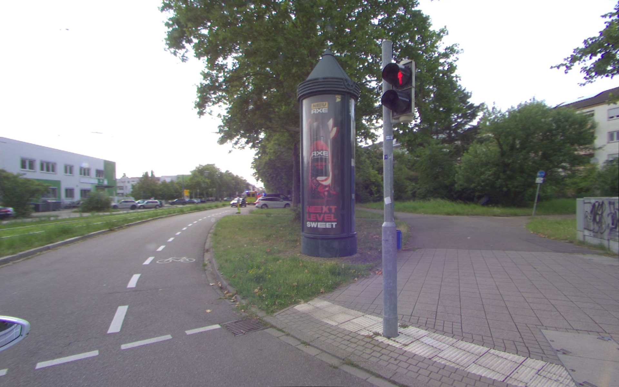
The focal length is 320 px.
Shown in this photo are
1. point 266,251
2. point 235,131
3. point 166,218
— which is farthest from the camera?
point 166,218

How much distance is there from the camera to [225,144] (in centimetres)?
2327

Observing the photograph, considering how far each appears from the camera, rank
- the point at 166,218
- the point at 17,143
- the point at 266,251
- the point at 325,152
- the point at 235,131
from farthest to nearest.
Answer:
1. the point at 17,143
2. the point at 166,218
3. the point at 235,131
4. the point at 266,251
5. the point at 325,152

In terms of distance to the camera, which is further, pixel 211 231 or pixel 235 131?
pixel 235 131

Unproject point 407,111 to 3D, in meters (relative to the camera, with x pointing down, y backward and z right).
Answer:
(-0.88, -3.31, 1.03)

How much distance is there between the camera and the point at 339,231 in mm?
8060

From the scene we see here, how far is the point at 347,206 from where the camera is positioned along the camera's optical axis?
8.08 m

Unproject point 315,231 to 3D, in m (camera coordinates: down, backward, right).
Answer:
(0.80, -8.13, 0.15)

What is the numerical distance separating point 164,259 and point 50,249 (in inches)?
156

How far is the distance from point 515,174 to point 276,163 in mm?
23375

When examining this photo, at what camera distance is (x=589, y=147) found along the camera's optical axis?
24820mm

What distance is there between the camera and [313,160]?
813 cm

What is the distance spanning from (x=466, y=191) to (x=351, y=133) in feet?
90.4

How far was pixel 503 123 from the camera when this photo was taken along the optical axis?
77.5ft

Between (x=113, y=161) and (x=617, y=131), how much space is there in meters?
85.0

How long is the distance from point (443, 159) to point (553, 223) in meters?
19.6

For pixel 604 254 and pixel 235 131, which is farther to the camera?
pixel 235 131

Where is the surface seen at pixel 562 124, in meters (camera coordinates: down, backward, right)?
(-5.67, -24.77, 19.79)

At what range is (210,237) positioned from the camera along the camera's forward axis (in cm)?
1217

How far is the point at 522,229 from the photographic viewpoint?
14.5 meters

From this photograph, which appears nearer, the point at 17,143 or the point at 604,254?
the point at 604,254

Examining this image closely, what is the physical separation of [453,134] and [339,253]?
37205 mm

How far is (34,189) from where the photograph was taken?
31.0 metres
